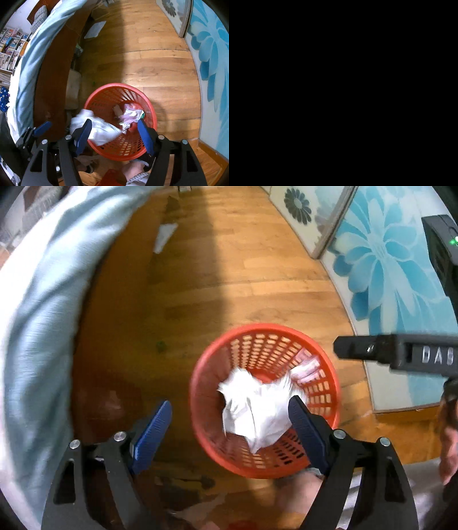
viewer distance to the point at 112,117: 50.6 centimetres
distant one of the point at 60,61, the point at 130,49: the point at 130,49
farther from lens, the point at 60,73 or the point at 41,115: the point at 60,73
